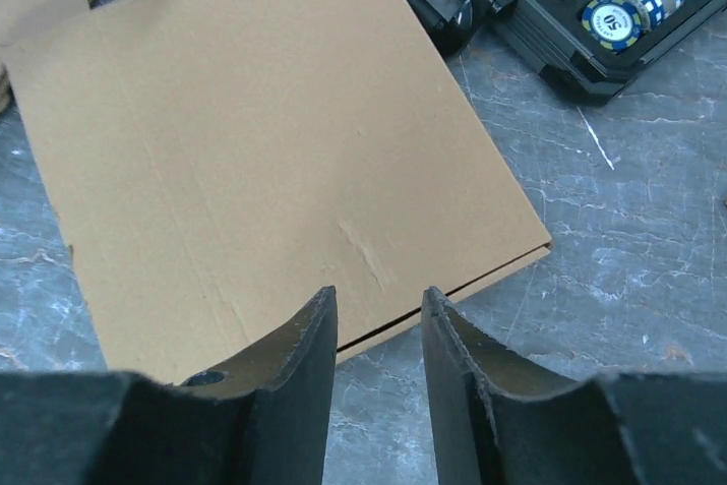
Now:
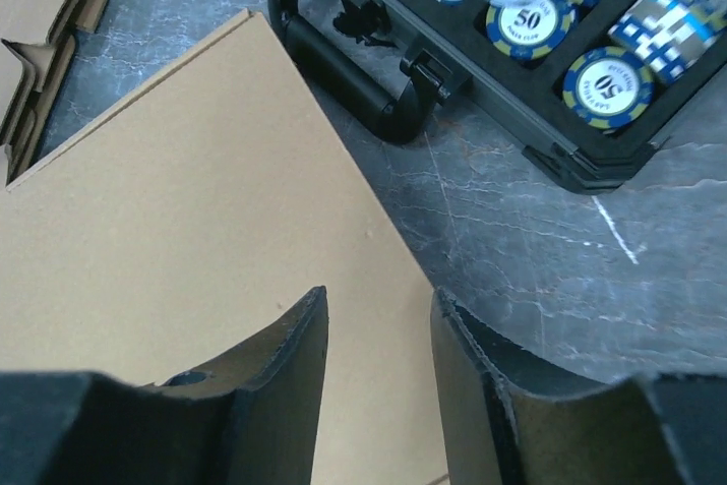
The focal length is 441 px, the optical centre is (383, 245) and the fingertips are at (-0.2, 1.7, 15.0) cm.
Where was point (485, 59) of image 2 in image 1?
out of view
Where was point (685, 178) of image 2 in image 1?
[647, 115]
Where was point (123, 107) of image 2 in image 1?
out of view
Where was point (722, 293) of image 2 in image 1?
[671, 195]
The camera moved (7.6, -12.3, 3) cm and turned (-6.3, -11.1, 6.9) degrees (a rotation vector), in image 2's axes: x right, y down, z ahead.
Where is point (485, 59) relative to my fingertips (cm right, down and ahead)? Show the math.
Match in image 1: out of view, so can't triangulate
Depth by eye ≈ 21.5 cm
Right of the camera = (x - centre x) × depth / focal length = (485 - 383) × 21.5 / 441 = 5.0 cm
Down from the camera = (y - centre y) × depth / focal length = (59 - 245) × 21.5 / 441 = -9.1 cm
Offset = (right, down, depth) - fingertips = (5.0, -9.1, 21.5) - (-0.2, 1.7, 15.0) = (5.2, -10.8, 6.5) cm
If I closed now, would that point be between the fingertips? no
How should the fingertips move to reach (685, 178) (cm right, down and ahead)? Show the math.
Match in image 1: (647, 115)
Lens distortion: small
With the camera's turn undone = (647, 115) rotated by (6.3, 11.1, -6.9) degrees = (772, -9)
Shift in y = -9 - 178 = -187 px
Pixels from centre = -9 - 245 = -254 px
Depth = (focal length × move down - pixels from centre × move ahead) / shift = (441 × (-12.3) - (-254) × 3) / (-187) = (-5424.3 - (-762)) / (-187) = -4662.3 / (-187) = 24.9 cm
Right of the camera ≈ 17.3 cm
Down from the camera ≈ -3.8 cm
Offset = (right, down, depth) - fingertips = (17.3, -3.8, 24.9) - (-0.2, 1.7, 15.0) = (17.5, -5.5, 9.9) cm
If I closed now, would that point be between the fingertips? no
